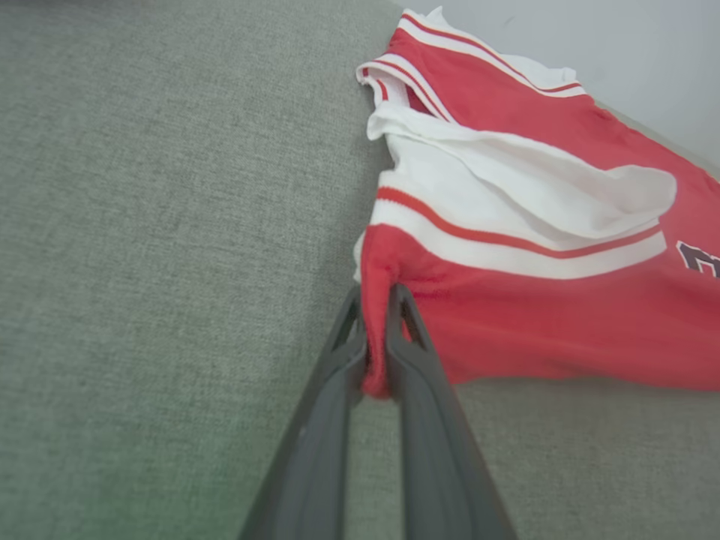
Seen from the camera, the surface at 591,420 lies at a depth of 15.3 cm.
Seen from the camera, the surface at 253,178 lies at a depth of 15.2 cm.
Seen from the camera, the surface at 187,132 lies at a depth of 15.3 cm.
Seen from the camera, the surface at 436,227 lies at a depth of 14.5 cm.
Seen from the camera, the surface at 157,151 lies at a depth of 14.4 cm.
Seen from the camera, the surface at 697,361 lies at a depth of 17.9 cm.
